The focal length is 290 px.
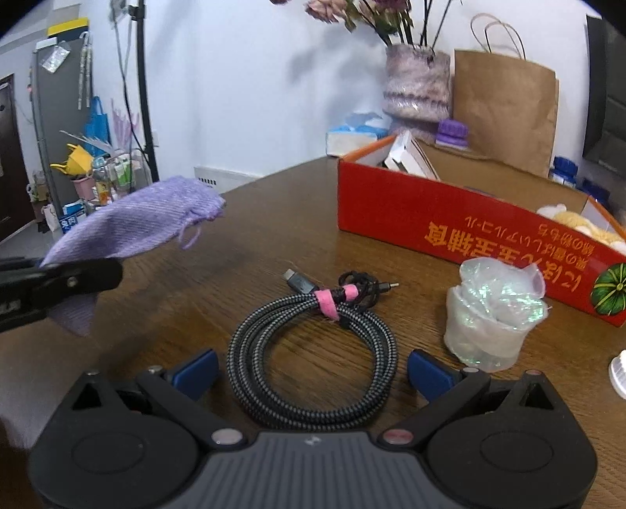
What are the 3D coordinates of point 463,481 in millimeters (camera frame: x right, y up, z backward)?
(27, -36, -38)

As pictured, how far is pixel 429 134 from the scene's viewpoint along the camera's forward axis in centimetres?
45.6

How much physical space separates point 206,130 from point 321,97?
53.2 centimetres

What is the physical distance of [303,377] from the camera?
0.15m

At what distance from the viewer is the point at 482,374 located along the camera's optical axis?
0.267 feet

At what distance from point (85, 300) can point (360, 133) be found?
50.2 cm

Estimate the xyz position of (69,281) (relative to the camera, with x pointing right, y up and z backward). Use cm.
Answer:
(-12.1, 0.0, -10.6)

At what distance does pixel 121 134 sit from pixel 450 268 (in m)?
1.96

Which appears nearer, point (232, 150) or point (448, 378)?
point (448, 378)

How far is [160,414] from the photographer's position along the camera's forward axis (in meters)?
0.07

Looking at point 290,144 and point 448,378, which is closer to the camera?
point 448,378

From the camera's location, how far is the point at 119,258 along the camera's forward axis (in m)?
0.14

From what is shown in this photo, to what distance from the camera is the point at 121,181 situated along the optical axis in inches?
46.83

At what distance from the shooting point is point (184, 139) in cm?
103.7

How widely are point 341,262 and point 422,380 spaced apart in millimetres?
140

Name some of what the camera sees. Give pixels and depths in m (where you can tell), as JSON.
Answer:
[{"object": "red box", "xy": [430, 219], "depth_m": 0.224}, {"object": "coiled cable", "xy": [313, 352]}, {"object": "translucent cup", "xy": [493, 317], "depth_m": 0.124}]

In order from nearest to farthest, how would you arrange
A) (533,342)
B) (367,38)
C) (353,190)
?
(533,342), (353,190), (367,38)

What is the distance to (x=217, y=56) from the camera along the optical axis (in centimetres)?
72.2
